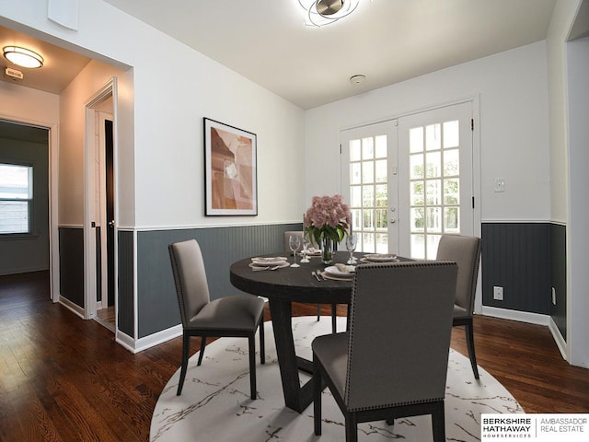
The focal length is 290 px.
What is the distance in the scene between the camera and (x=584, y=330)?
76.2 inches

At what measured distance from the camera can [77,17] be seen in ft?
6.37

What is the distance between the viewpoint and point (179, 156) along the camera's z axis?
103 inches

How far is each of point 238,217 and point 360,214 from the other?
1.60m

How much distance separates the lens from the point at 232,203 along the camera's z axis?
3125 millimetres

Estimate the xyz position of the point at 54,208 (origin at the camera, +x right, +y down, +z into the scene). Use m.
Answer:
(-3.03, -0.16, 3.65)

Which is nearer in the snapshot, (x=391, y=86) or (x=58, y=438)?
(x=58, y=438)

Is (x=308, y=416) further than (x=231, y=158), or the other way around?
(x=231, y=158)

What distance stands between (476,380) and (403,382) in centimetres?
120

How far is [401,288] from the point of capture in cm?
91

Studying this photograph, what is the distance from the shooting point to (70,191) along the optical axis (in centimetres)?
339

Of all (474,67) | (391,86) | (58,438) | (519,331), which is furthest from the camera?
(391,86)

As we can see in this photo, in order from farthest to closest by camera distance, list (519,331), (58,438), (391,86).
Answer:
(391,86) → (519,331) → (58,438)

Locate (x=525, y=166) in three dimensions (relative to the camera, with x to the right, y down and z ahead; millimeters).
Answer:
(2191, -518, 2732)

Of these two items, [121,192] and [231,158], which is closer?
[121,192]

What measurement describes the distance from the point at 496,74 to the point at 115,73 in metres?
3.58

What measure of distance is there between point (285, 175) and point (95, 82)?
7.46 ft

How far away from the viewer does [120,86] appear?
2.43m

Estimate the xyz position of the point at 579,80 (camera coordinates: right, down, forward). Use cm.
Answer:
(193, -95, 195)

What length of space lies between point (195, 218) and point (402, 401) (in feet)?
7.56

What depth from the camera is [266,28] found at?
2.41 meters

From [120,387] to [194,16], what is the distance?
2.69m

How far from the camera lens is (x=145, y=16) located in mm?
2271
